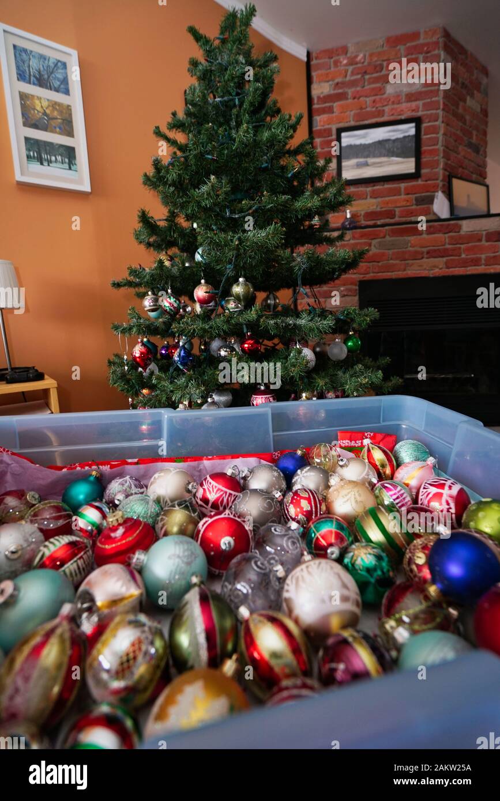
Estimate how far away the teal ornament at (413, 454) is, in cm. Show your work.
Opposite edges: (393, 456), (428, 448)
Physical size ≈ 7.4 cm
Size in the image = √((428 − 393)² + (456 − 448)²) = 36 px
Focal length ≈ 450 px
Depth = focal length × physical size / size in the image = 450 × 7.4 / 36 = 92.5 cm
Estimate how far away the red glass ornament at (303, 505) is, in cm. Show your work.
Opposite edges: (282, 508), (324, 508)
Physical size ≈ 7.4 cm
Size in the image = 324 − 282 = 42 px
Depth = focal length × physical size / size in the image = 450 × 7.4 / 42 = 79.3 cm
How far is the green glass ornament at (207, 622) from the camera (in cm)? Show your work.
Opposite edges: (202, 582), (202, 668)
Physical size ≈ 9.4 cm
Size in the image = 668 − 582 = 86 px
Depth = focal length × physical size / size in the image = 450 × 9.4 / 86 = 49.2 cm
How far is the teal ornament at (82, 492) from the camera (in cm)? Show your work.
Opposite edges: (62, 502), (102, 483)
Physical size ≈ 8.5 cm
Size in the image = √((102 − 62)² + (502 − 483)²) = 44 px
Depth = focal length × physical size / size in the image = 450 × 8.5 / 44 = 86.9 cm
